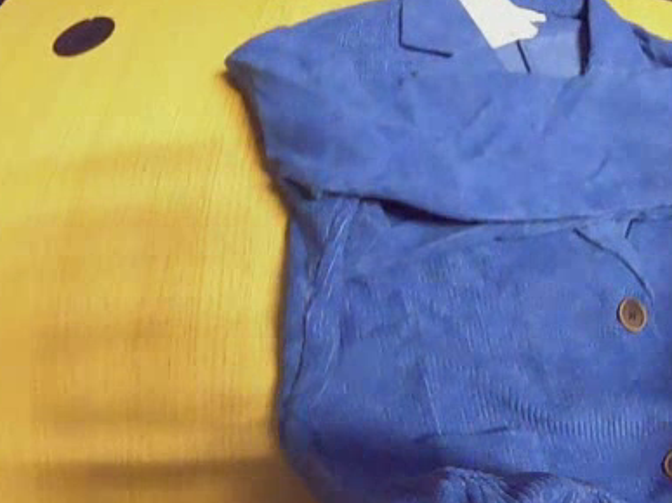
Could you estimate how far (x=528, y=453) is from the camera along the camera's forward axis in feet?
0.849

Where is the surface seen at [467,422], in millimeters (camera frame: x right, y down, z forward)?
(67, 101, 271)

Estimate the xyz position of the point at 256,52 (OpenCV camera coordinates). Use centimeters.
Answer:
(-6.4, -15.8, 37.0)

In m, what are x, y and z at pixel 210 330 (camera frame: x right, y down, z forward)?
(-0.072, 0.047, 0.307)

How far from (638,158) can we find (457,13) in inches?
8.18

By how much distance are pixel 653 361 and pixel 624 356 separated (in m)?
0.021

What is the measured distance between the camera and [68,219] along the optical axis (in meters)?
0.346

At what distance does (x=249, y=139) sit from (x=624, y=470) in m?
0.332

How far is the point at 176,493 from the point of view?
0.266 metres

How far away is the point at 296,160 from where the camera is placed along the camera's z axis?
326 mm

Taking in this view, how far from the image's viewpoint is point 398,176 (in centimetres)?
31.3

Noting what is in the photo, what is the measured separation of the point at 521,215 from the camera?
1.027ft

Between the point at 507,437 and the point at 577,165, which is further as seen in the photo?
the point at 577,165

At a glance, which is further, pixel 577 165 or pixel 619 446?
pixel 577 165

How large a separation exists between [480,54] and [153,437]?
0.379 m

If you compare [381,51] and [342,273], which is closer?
[342,273]

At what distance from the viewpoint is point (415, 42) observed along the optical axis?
403mm

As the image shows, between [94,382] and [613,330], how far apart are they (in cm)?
30.9

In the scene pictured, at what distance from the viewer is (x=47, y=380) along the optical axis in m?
0.297

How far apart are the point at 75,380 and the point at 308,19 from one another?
319 millimetres

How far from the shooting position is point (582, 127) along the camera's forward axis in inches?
14.52
